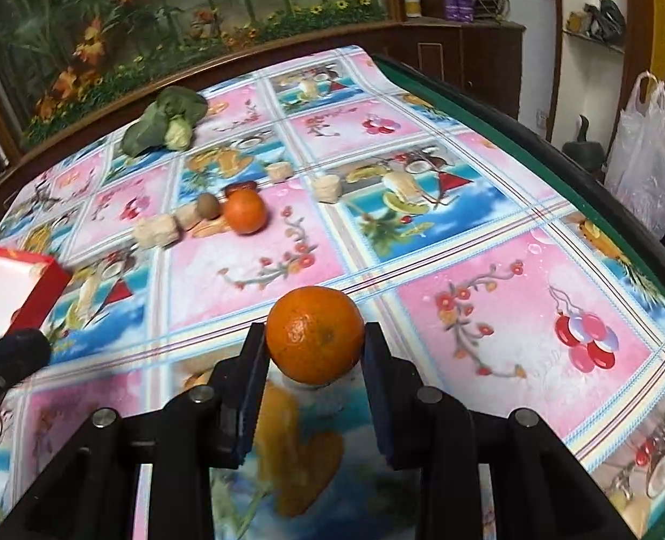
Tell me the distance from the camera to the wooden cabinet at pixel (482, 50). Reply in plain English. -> In this image, the depth of the wooden cabinet at pixel (482, 50) is roughly 40.3 inches.
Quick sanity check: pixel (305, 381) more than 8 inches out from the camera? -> No.
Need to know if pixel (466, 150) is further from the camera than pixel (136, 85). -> No.
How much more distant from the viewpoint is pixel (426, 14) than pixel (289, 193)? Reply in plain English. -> The depth gap between pixel (289, 193) and the farther pixel (426, 14) is 32.5 inches.
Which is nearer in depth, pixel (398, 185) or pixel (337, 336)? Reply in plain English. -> In the depth comparison of pixel (398, 185) and pixel (337, 336), the closer one is pixel (337, 336).
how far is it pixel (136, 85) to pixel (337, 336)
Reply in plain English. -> The estimated distance from pixel (337, 336) to pixel (136, 85) is 51.4 inches.
